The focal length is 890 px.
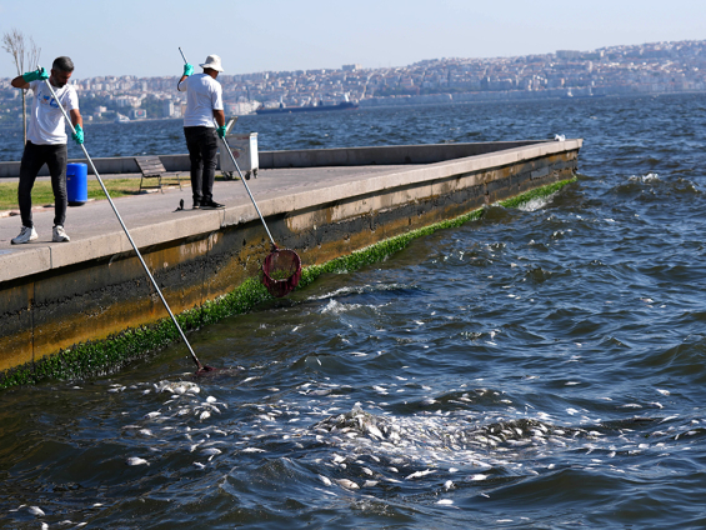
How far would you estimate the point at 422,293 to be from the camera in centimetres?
1159

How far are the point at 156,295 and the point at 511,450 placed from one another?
4467 millimetres

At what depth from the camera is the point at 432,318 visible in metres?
10.3

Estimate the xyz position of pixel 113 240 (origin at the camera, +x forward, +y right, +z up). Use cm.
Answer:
(830, -224, 23)

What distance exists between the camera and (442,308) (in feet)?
35.3

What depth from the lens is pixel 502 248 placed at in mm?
14756

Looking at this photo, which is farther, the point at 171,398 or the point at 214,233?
the point at 214,233

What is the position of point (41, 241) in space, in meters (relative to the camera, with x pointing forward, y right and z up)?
(8.10, -2.84, 0.21)

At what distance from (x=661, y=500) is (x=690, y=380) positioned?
2.85m

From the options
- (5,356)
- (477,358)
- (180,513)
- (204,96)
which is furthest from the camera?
(204,96)

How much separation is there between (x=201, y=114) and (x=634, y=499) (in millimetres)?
7342

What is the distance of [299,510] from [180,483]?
3.06 feet

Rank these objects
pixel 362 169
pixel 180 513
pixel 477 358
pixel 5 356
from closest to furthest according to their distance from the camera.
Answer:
1. pixel 180 513
2. pixel 5 356
3. pixel 477 358
4. pixel 362 169

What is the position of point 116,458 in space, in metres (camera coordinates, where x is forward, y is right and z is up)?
(6.14, -1.63, -1.33)

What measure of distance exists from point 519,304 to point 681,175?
15.9 m

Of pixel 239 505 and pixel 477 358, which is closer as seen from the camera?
pixel 239 505

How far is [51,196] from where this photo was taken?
1499 centimetres

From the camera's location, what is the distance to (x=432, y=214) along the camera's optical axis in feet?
54.1

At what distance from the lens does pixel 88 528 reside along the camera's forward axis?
16.6ft

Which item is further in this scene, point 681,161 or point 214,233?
point 681,161

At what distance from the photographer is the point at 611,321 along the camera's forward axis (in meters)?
10.0

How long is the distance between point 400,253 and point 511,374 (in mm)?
6468

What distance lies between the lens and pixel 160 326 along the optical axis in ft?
29.9
